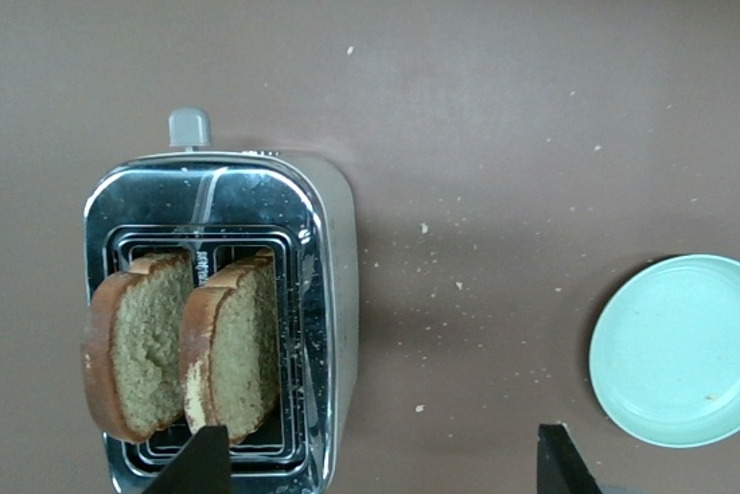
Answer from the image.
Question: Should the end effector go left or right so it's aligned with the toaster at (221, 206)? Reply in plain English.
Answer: Horizontally, the toaster at (221, 206) is offset from the gripper to the left.

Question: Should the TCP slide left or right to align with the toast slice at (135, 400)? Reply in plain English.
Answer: Relative to my fingers, the toast slice at (135, 400) is on my left.

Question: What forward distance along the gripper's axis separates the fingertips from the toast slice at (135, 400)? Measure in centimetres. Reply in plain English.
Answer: Along the tool axis, the toast slice at (135, 400) sits beyond the tool tip by 12.7 cm.

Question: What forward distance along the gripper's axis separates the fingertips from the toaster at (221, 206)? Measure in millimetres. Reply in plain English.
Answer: The approach depth from the fingertips to the toaster at (221, 206) is about 155 mm.

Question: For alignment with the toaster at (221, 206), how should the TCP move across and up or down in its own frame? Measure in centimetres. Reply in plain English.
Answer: To line the gripper up with the toaster at (221, 206) in its own frame, it should move 10.8 cm to the left and 6.8 cm up.

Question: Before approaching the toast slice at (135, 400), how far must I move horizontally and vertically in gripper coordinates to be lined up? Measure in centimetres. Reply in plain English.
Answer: The sideways and vertical offset from the gripper's axis to the toast slice at (135, 400) is 15.2 cm to the left and 4.1 cm down.

